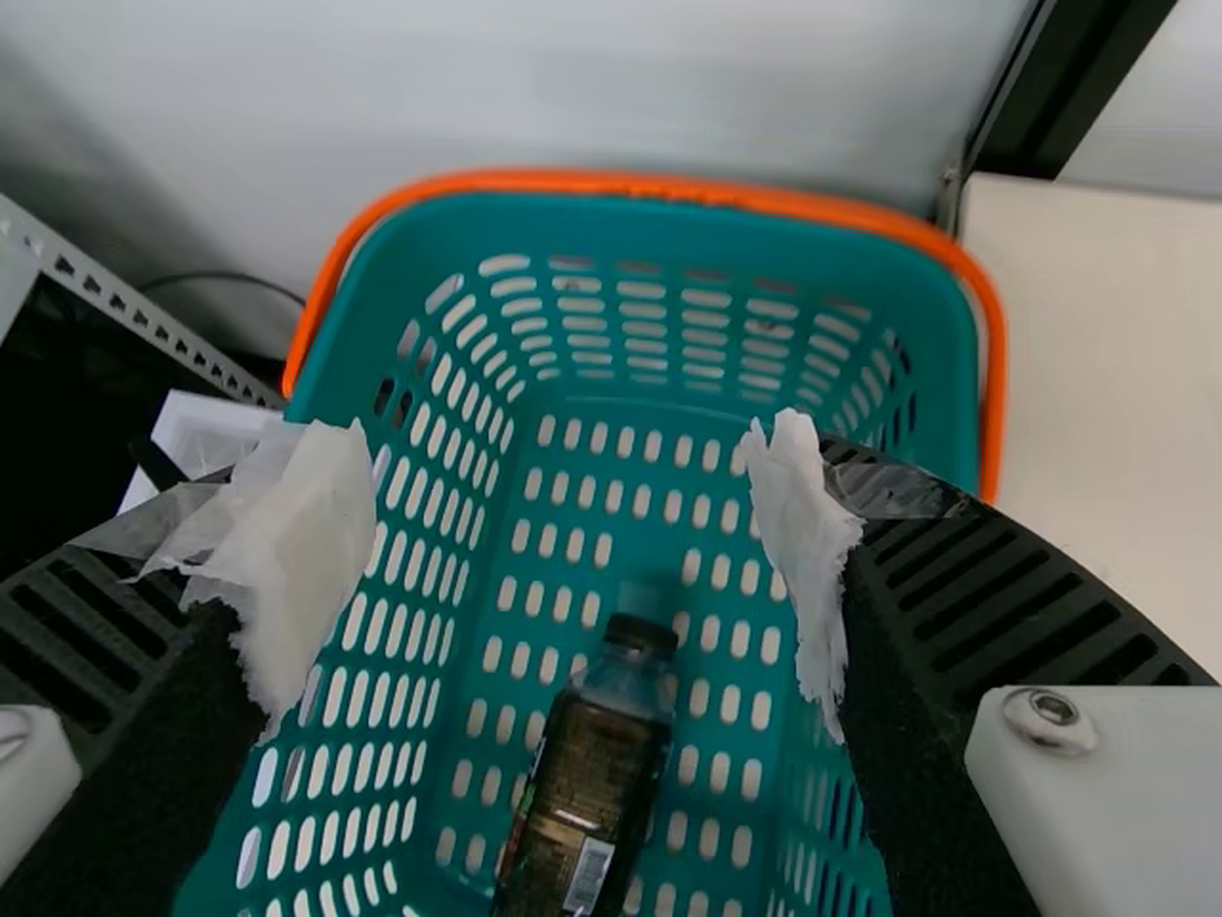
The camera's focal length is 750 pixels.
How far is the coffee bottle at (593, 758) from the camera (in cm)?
37.5
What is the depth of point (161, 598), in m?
0.09
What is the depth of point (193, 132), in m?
0.59
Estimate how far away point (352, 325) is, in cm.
31.7
